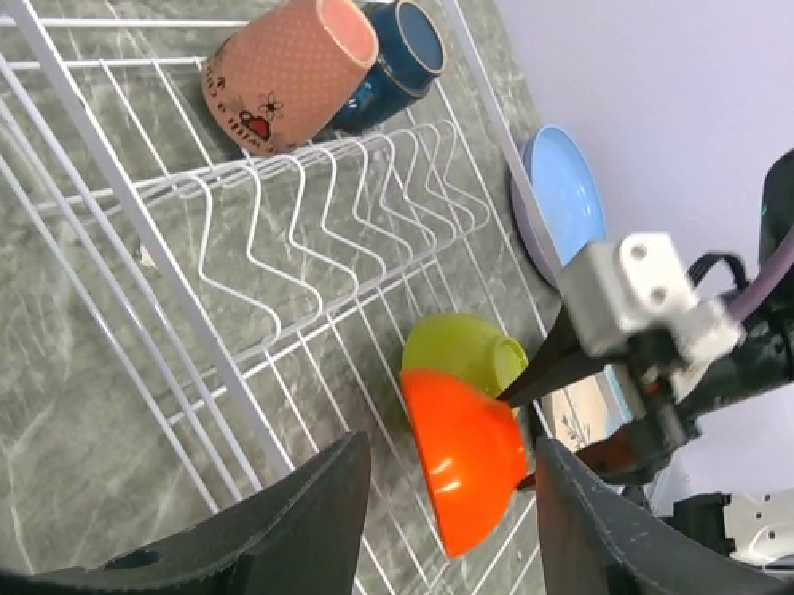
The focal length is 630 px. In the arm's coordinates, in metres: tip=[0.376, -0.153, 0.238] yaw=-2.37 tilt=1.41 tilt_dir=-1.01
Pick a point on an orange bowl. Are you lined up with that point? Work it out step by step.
Orange bowl: pixel (466, 458)
Spot straight below the gripper: (71, 538)
Error right in the image ≈ 0.132 m
Error up in the image ≈ 0.049 m
Image right, in the arm's axes = (cos(yaw), sin(yaw)) = (cos(-2.37), sin(-2.37)) = (-0.717, -0.697)
Image up, in the arm's axes = (-sin(yaw), cos(yaw)) = (0.697, -0.717)
Move = error right · image right + error up · image up = 0.132 · (-0.717, -0.697) + 0.049 · (0.697, -0.717) = (-0.060, -0.127) m
Target = tip + move = (0.376, -0.153) + (-0.060, -0.127) = (0.316, -0.280) m
Length of the move = √((-0.060)² + (-0.127)²) = 0.140 m
Lined up (within 0.02 m)? 0.140 ≥ 0.02, so no
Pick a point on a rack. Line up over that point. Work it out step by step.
Rack: pixel (287, 212)
Spot straight below the gripper: (71, 538)
Error right in the image ≈ 0.075 m
Error up in the image ≈ 0.228 m
Image right, in the arm's axes = (cos(yaw), sin(yaw)) = (cos(-2.37), sin(-2.37)) = (-0.717, -0.697)
Image up, in the arm's axes = (-sin(yaw), cos(yaw)) = (0.697, -0.717)
Move = error right · image right + error up · image up = 0.075 · (-0.717, -0.697) + 0.228 · (0.697, -0.717) = (0.105, -0.216) m
Target = tip + move = (0.376, -0.153) + (0.105, -0.216) = (0.481, -0.369) m
Length of the move = √(0.105² + (-0.216)²) = 0.240 m
Lined up before the move (within 0.02 m)? 0.240 ≥ 0.02, so no
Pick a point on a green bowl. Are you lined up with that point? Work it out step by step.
Green bowl: pixel (459, 351)
Spot straight below the gripper: (71, 538)
Error right in the image ≈ 0.192 m
Error up in the image ≈ 0.152 m
Image right, in the arm's axes = (cos(yaw), sin(yaw)) = (cos(-2.37), sin(-2.37)) = (-0.717, -0.697)
Image up, in the arm's axes = (-sin(yaw), cos(yaw)) = (0.697, -0.717)
Move = error right · image right + error up · image up = 0.192 · (-0.717, -0.697) + 0.152 · (0.697, -0.717) = (-0.032, -0.243) m
Target = tip + move = (0.376, -0.153) + (-0.032, -0.243) = (0.344, -0.396) m
Length of the move = √((-0.032)² + (-0.243)²) = 0.245 m
Lined up (within 0.02 m)? 0.245 ≥ 0.02, so no
